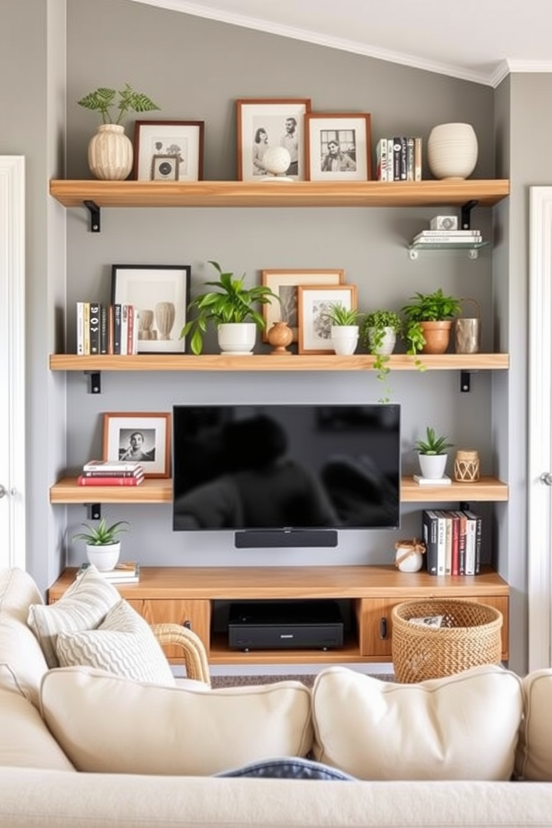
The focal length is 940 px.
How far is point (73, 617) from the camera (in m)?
2.21
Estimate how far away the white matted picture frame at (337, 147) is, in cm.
407.0
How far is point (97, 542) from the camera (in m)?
3.94
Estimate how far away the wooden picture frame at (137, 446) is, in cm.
415.6
